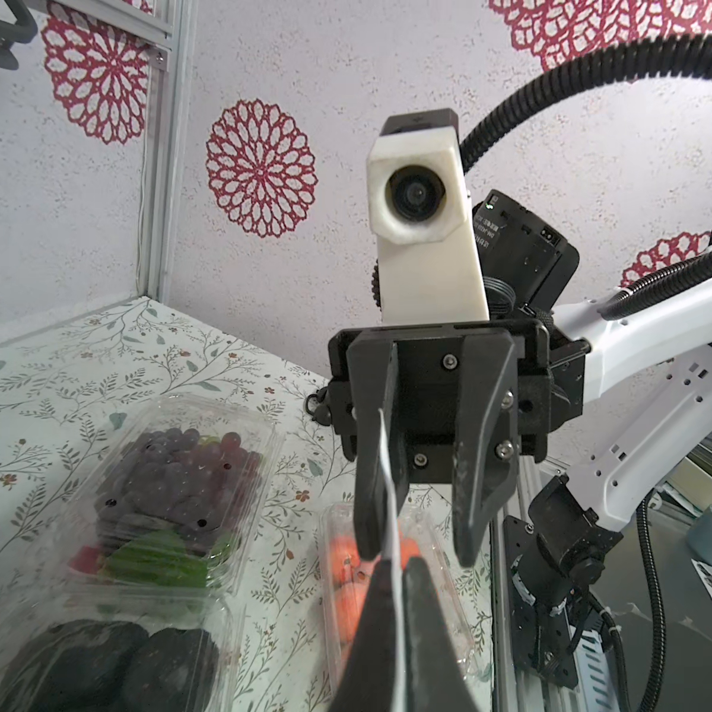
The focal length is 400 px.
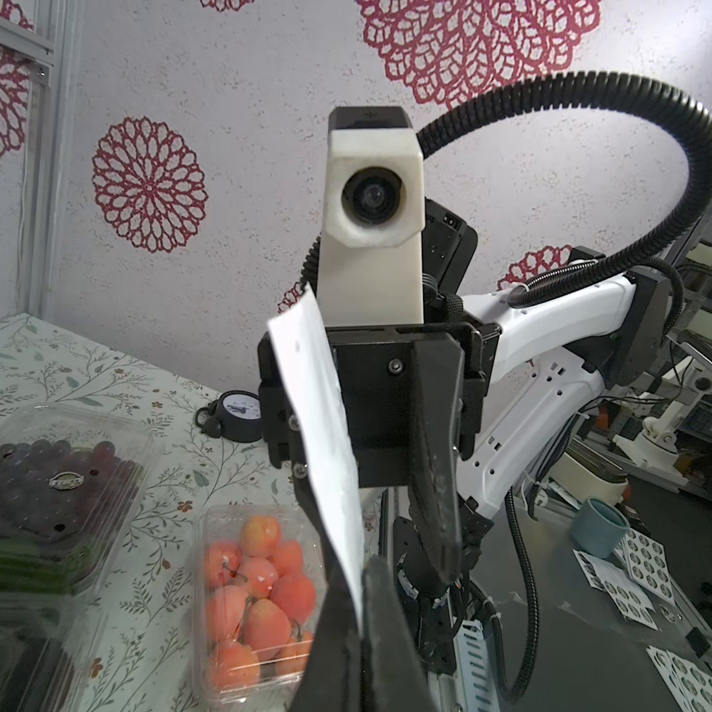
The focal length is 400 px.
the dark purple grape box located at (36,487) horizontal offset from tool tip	0.29 m left
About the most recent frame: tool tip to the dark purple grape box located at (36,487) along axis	0.20 m
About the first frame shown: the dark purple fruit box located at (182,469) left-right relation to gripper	left
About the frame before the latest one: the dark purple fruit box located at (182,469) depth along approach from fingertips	0.23 m
